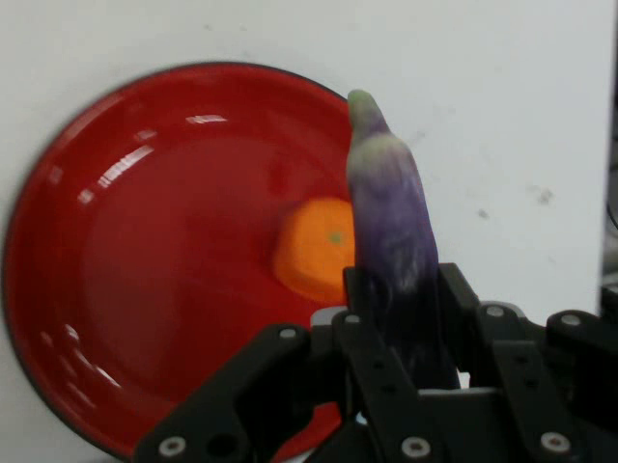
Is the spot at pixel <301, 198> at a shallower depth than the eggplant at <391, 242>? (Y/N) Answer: N
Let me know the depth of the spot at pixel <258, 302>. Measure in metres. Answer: 0.359
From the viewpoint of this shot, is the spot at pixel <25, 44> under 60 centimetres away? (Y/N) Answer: Y
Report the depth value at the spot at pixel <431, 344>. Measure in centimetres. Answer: 18.5
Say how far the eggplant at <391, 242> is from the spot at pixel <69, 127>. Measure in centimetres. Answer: 22.1
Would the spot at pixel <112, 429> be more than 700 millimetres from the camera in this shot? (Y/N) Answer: N
